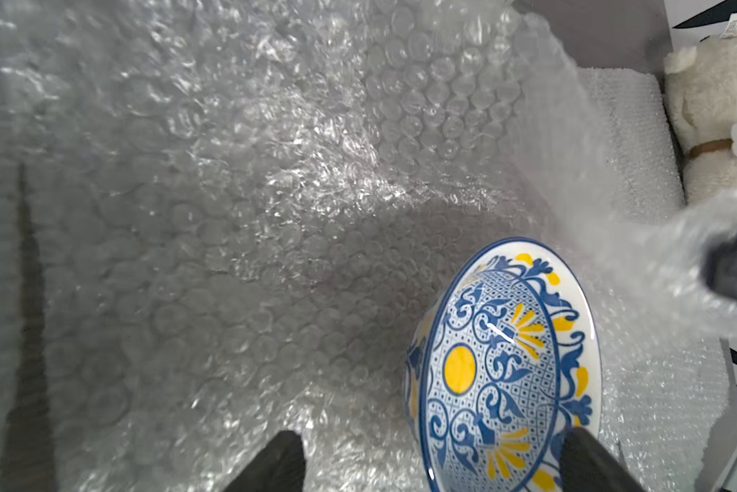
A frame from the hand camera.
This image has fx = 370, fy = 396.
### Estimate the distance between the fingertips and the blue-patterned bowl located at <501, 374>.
10.9 cm

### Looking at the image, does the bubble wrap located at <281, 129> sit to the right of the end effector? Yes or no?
no

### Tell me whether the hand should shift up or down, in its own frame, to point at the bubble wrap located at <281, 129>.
up

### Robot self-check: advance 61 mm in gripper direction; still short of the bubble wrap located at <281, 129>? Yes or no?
yes

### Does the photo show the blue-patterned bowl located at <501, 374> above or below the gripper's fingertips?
above

